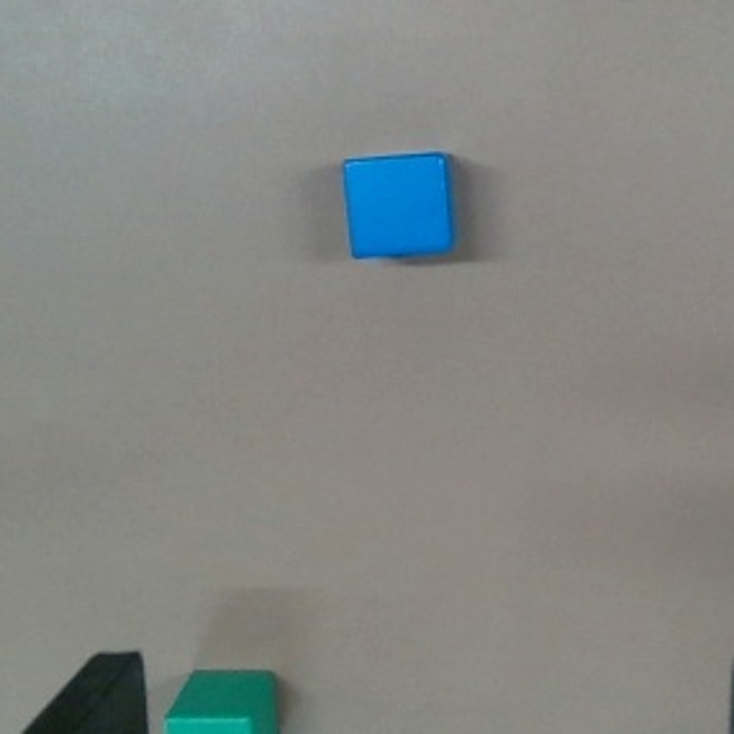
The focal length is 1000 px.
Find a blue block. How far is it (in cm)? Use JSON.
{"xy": [396, 196], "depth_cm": 49.1}
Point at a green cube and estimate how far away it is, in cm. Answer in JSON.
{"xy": [227, 714], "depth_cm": 54.9}
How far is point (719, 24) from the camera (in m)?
0.52
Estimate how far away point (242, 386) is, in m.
0.56
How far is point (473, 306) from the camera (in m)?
0.55
